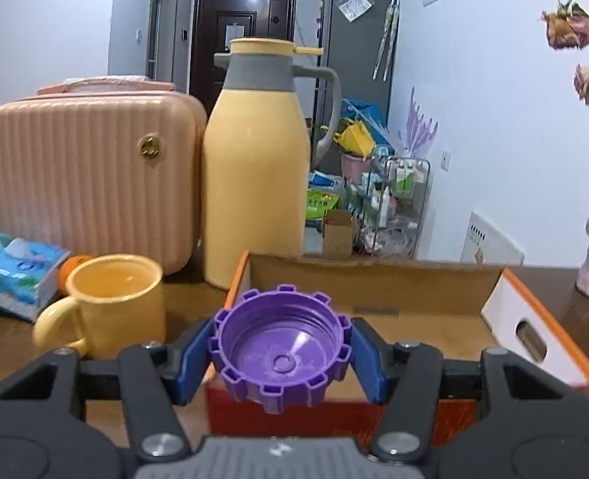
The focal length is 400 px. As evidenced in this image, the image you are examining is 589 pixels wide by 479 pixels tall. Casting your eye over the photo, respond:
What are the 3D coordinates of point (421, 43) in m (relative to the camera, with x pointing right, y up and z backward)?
(0.790, 1.194, -2.187)

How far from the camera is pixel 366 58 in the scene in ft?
9.21

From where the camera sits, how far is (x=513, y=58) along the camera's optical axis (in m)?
1.21

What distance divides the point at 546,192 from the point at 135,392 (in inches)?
50.71

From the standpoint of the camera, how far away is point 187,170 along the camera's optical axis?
46.9 centimetres

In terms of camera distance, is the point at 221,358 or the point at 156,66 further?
the point at 156,66

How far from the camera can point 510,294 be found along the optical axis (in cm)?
44.1

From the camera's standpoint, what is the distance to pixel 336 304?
0.49 m

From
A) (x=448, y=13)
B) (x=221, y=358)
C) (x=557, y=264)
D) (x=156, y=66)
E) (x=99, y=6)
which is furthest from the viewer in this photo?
(x=156, y=66)

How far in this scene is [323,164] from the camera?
3.14m

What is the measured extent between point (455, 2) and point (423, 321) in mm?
1848

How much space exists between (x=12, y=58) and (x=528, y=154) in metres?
3.22

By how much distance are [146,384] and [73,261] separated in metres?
0.43

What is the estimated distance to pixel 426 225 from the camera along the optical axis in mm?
2092

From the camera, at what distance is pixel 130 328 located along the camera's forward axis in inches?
13.77

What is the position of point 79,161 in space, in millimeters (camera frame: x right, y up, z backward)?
(-266, 96, -443)

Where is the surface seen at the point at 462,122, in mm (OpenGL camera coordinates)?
(770, 527, -1676)

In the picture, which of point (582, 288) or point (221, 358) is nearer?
point (221, 358)

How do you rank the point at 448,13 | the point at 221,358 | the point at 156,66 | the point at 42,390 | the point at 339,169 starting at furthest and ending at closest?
the point at 156,66 > the point at 339,169 > the point at 448,13 > the point at 221,358 > the point at 42,390

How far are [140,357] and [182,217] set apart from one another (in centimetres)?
40.5

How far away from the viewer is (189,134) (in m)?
0.46

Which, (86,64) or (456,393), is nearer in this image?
(456,393)

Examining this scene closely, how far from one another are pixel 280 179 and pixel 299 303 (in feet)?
1.10
